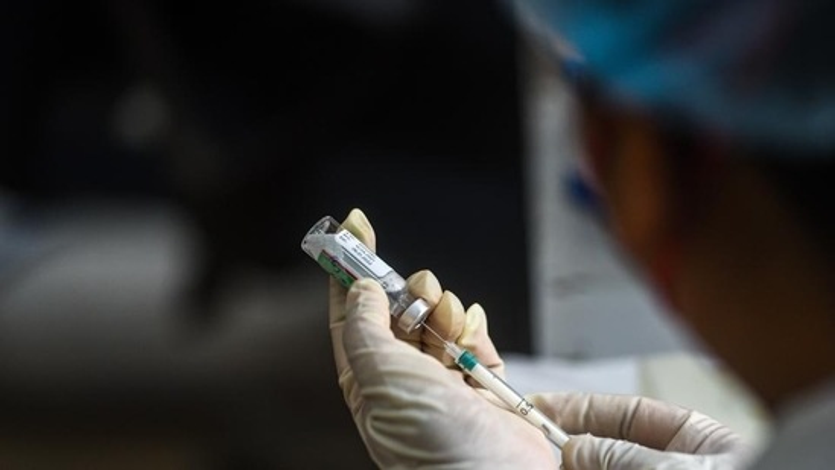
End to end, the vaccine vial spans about 52 mm.
